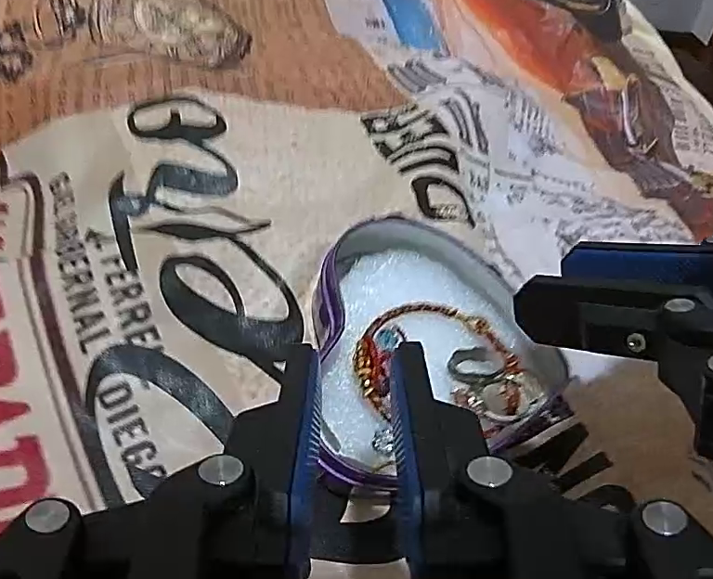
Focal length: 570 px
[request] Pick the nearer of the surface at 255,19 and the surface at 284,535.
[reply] the surface at 284,535
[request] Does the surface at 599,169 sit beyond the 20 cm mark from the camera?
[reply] yes
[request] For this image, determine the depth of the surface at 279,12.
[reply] 47 cm
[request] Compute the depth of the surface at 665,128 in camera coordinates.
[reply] 47 cm
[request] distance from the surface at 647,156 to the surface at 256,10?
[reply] 38 cm
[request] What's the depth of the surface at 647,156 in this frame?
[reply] 46 cm
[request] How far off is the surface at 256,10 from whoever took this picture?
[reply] 46 cm
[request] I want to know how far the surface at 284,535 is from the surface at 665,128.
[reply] 53 cm
